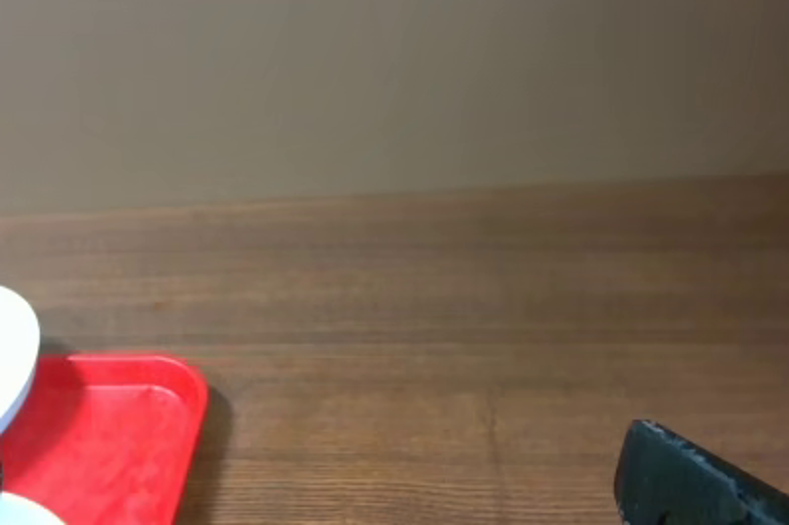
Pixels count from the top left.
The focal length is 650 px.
Horizontally, the red tray seen at (x=100, y=436) is offset from the gripper to the left.
The gripper's remaining advance to be level with the red tray seen at (x=100, y=436) is 0.199 m.
